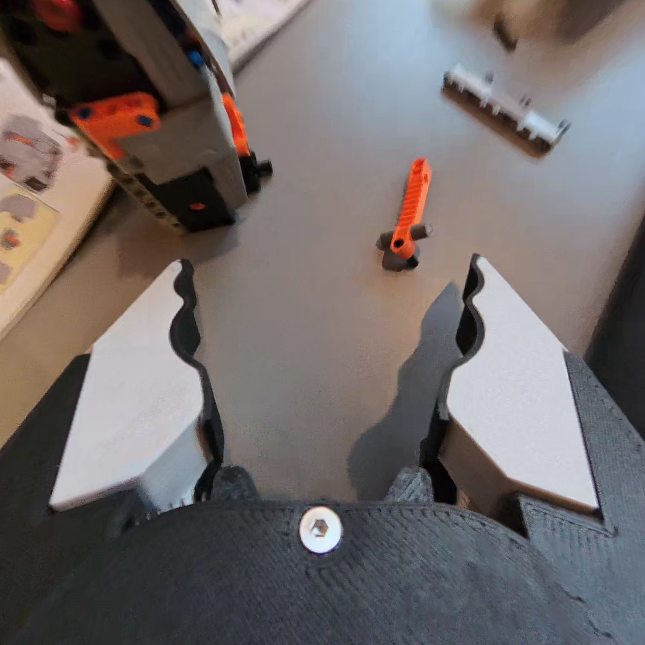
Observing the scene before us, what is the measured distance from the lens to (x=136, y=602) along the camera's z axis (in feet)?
0.160

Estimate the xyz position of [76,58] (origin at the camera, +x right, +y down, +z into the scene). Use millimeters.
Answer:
(-66, -71, 88)

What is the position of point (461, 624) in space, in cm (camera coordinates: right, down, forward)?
(1.7, 3.5, 4.6)

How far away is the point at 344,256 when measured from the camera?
0.552ft

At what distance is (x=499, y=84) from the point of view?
0.183 m

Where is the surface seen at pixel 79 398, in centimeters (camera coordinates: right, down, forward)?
(-5.1, 1.5, 7.8)

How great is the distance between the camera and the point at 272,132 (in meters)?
0.190

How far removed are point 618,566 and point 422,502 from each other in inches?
1.09

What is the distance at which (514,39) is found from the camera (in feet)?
0.603

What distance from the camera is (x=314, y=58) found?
0.200 m

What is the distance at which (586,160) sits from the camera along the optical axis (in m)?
0.167

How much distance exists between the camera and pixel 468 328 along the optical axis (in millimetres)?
100

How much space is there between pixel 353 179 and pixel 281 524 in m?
0.164

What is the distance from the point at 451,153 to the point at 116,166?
156 millimetres

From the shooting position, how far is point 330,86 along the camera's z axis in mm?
194

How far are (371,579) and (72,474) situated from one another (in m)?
0.053

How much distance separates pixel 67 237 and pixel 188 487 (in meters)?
0.165

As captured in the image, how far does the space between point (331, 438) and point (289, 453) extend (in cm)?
1.8
